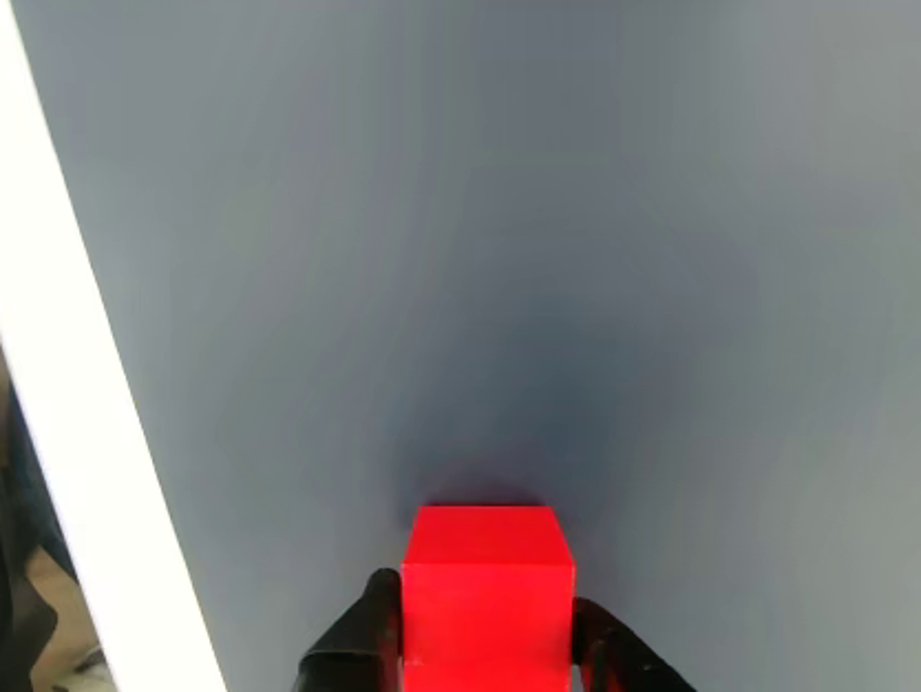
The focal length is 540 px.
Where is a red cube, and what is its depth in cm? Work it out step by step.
Pixel: (487, 571)
Edge pixels: (403, 615), (570, 615)
Span in the image = 570 - 403 = 167 px
Real span ≈ 3.6 cm
Distance from the camera = focal length * real span / span in the image = 540 * 3.6 / 167 = 11.6 cm
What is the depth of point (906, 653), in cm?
16.1
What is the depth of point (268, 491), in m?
0.155
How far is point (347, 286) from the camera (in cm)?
14.4
